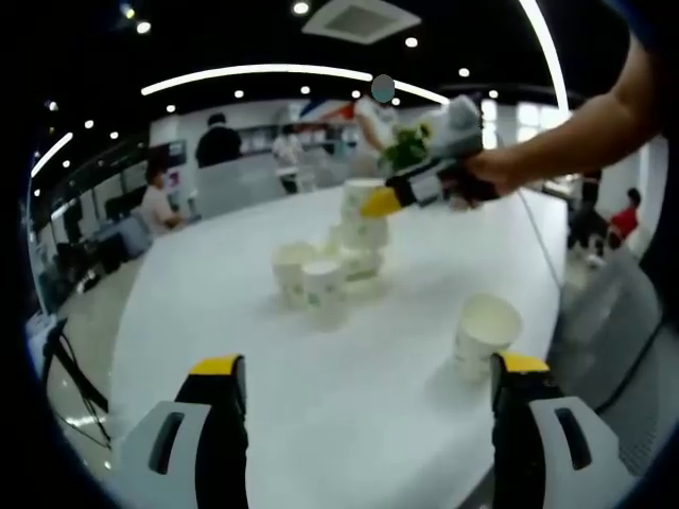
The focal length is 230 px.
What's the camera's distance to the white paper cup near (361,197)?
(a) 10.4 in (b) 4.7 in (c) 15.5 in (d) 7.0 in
a
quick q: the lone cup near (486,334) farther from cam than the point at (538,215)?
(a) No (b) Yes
a
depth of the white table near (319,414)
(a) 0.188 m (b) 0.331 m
a
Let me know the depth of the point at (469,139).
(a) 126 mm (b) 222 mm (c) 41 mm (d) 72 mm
b
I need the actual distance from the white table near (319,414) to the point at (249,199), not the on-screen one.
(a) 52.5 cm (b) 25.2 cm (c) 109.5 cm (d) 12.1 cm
c
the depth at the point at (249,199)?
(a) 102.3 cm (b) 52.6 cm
a
